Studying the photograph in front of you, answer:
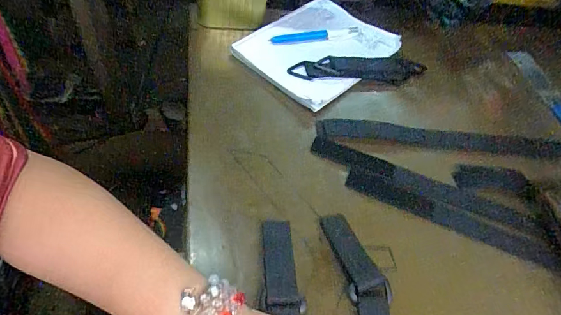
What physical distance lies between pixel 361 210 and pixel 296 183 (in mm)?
70

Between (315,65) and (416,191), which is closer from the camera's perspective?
(416,191)

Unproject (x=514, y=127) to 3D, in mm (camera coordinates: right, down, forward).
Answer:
(293, -38, 467)

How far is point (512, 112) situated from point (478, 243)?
201 millimetres

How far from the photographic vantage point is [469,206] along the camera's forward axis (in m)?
0.394

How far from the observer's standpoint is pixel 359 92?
0.471 m

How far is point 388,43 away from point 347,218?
0.896 feet

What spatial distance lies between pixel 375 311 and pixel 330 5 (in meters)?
0.409

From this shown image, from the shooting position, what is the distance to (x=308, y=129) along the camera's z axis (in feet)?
1.393

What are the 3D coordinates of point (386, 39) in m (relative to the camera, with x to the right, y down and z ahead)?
(0.145, -0.162, 0.510)

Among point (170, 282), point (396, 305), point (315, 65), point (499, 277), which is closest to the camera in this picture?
point (170, 282)

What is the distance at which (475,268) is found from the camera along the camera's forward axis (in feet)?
1.173

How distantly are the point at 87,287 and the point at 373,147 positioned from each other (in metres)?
0.306

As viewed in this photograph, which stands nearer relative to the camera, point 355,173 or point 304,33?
point 355,173

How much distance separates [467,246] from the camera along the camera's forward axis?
37.1 centimetres

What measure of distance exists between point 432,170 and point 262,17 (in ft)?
1.080

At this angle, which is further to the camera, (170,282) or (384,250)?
(384,250)

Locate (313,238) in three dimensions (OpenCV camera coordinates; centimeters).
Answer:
(3.1, 7.6, 35.0)

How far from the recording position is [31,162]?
29.7cm

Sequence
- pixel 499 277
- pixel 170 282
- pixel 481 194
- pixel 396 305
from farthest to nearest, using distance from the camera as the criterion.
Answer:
pixel 481 194 > pixel 499 277 > pixel 396 305 > pixel 170 282

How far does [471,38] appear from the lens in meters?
0.516

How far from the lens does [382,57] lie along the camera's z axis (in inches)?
19.66

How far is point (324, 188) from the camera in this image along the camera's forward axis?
1.261ft
